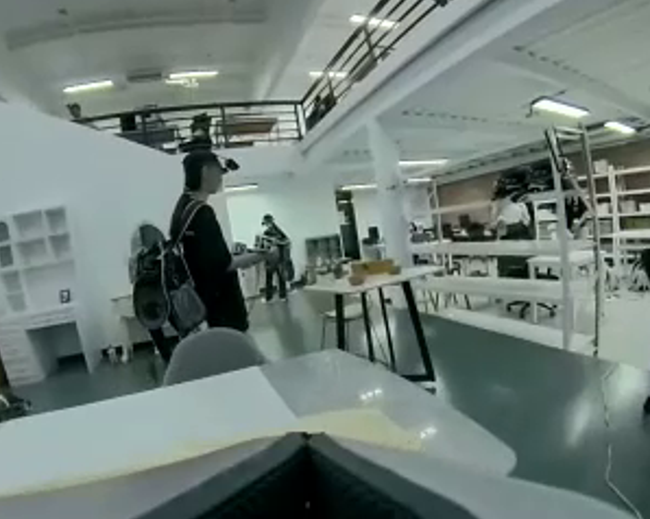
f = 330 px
Is pixel [432, 384] or pixel [563, 454] the nearer one?
Pixel [563, 454].
Is pixel [107, 267] or pixel [125, 380] the nearer one?
Pixel [125, 380].
Is pixel [155, 57] or pixel [504, 195] the nearer one?
Pixel [504, 195].
How far does pixel [125, 380] sit from pixel [563, 454], in cm?
~335 centimetres.
Is pixel [1, 254] more than 170 centimetres from where the picture was taken? Reply YES or NO.
YES.
dist pixel [107, 267] to pixel [504, 195], in cm?
~420 centimetres.
What is the true 3D distance from pixel [432, 384] to pixel [1, 254], in cm?
~468 centimetres.
